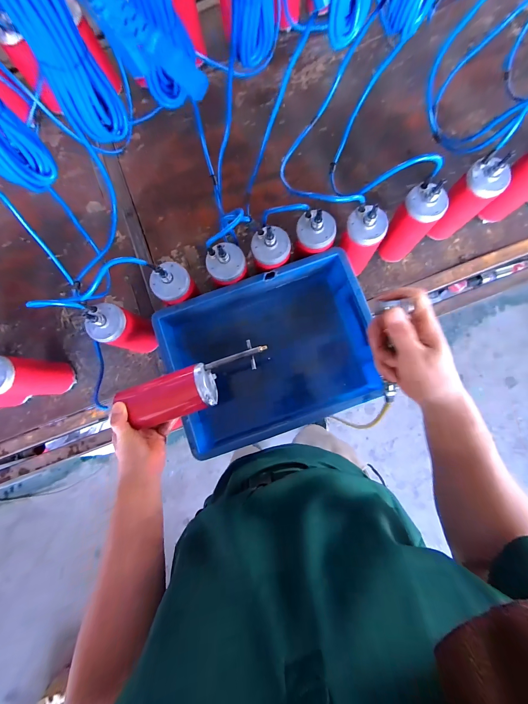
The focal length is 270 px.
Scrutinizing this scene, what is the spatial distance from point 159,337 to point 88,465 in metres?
1.373

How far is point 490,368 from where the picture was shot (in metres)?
1.379

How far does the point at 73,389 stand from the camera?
2.186ft

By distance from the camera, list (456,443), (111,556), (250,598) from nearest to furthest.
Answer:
(250,598) < (456,443) < (111,556)

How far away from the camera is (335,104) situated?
2.353 feet

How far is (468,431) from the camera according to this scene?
324mm

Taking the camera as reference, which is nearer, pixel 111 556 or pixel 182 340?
pixel 111 556

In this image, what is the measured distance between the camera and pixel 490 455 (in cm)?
32.1

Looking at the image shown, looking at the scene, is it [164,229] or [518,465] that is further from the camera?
[518,465]

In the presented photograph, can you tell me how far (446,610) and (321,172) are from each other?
0.840 metres

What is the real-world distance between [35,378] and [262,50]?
79.6 cm

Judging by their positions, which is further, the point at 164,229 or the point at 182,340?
the point at 164,229

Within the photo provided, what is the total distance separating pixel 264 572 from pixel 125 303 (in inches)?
25.23

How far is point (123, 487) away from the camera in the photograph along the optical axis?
1.360 ft

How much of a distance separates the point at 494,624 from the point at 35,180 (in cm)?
64.9

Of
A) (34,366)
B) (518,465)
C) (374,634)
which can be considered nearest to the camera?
(374,634)

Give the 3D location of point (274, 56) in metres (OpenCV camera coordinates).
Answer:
(0.027, -0.760, 0.697)

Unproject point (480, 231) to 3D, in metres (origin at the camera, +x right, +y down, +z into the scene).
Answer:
(0.521, -0.290, 0.651)

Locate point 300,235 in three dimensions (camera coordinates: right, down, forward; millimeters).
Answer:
(69, -220, 512)

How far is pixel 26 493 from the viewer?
4.729ft

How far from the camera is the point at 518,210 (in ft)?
2.143

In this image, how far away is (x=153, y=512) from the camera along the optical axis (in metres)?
0.426

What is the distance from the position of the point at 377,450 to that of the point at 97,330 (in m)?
1.304
